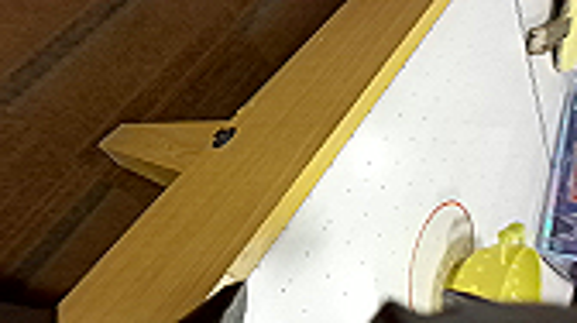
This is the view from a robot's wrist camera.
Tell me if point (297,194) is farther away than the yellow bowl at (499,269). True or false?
false

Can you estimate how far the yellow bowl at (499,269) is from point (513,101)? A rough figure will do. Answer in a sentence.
The Euclidean distance from point (513,101) to the yellow bowl at (499,269) measures 23 centimeters.

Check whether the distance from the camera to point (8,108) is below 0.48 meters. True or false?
false

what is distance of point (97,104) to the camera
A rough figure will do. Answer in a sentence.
Along the camera's viewing axis, point (97,104) is 79 centimeters out.

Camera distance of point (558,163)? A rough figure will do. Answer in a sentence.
The camera sees point (558,163) at a depth of 49 centimeters.

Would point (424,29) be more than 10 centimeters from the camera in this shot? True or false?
true

